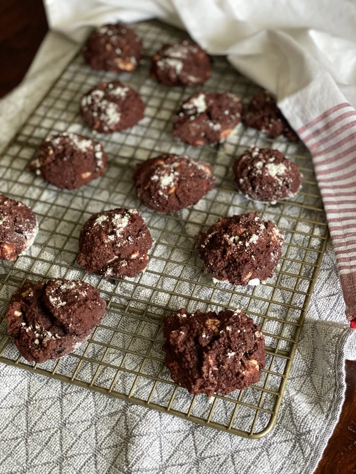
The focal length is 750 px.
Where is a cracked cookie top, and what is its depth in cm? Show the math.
Location: (172, 181)
Edge pixels: (136, 185), (214, 177)
Apparent span = sqrt((214 - 136)^2 + (185 - 177)^2) = 78 px
True span ≈ 5.7 cm
Depth = focal length * true span / apparent span = 750 * 5.7 / 78 = 54.8 cm
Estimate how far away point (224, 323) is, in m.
0.470
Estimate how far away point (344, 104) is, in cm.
55.2
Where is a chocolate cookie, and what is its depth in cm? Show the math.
Location: (213, 350)
Edge pixels: (164, 342), (265, 360)
Apparent span = sqrt((265 - 164)^2 + (360 - 342)^2) = 103 px
True span ≈ 6.3 cm
Depth = focal length * true span / apparent span = 750 * 6.3 / 103 = 45.9 cm
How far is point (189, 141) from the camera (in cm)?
58.8
